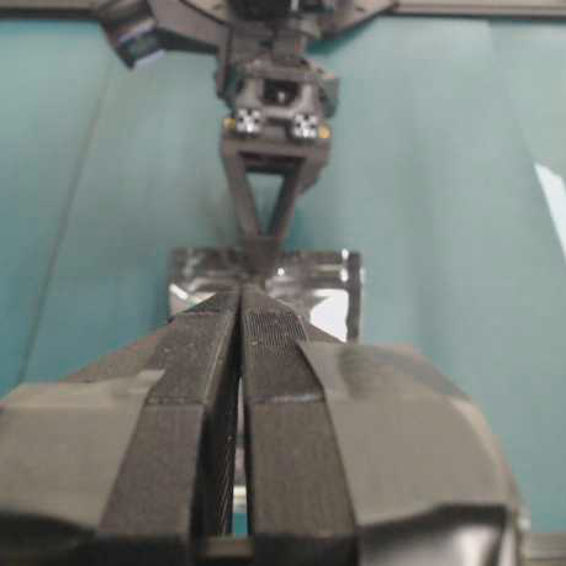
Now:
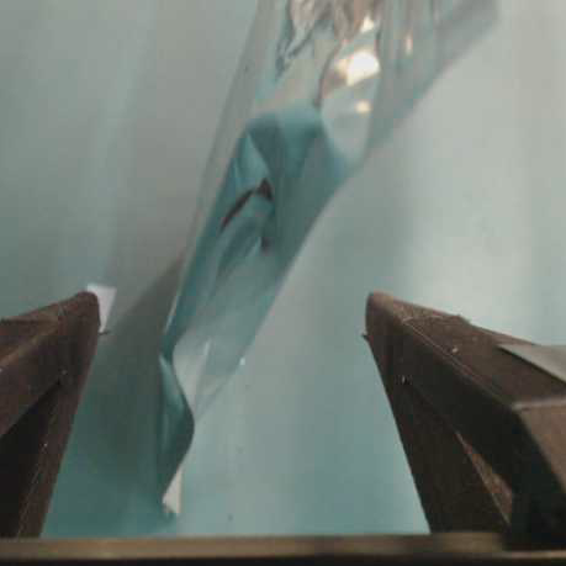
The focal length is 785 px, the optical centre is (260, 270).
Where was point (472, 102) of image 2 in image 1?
[374, 224]
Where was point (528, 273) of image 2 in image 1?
[410, 313]
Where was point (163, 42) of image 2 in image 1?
[191, 223]
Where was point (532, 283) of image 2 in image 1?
[413, 318]
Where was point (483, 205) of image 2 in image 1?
[383, 281]
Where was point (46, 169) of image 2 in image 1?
[139, 302]
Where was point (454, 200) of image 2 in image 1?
[365, 281]
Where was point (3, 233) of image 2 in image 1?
[123, 337]
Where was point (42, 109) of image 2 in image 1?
[131, 271]
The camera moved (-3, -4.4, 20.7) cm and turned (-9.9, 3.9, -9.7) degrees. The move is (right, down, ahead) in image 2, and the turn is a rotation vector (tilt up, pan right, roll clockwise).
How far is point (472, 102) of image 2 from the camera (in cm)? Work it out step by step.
Same point in image 1: (374, 224)
Lens distortion: small
With the camera's turn undone = (374, 224) rotated by (9.9, -3.9, 9.7) degrees = (340, 103)
Parallax in x = 340 - 472 = -132 px
Pixels from centre = 340 - 260 = 80 px
Depth = (focal length × move right - pixels from centre × move ahead) / parallax = (785 × (-3) - 80 × 20.7) / (-132) = (-2355 - 1656) / (-132) = -4011 / (-132) = 30.4 cm
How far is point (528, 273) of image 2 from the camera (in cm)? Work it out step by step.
Same point in image 1: (410, 313)
Lens distortion: small
With the camera's turn undone = (410, 313) rotated by (9.9, -3.9, 9.7) degrees = (358, 198)
Parallax in x = 358 - 528 = -170 px
Pixels from centre = 358 - 260 = 98 px
Depth = (focal length × move right - pixels from centre × move ahead) / parallax = (785 × (-3) - 98 × 20.7) / (-170) = (-2355 - 2028.6) / (-170) = -4383.6 / (-170) = 25.8 cm
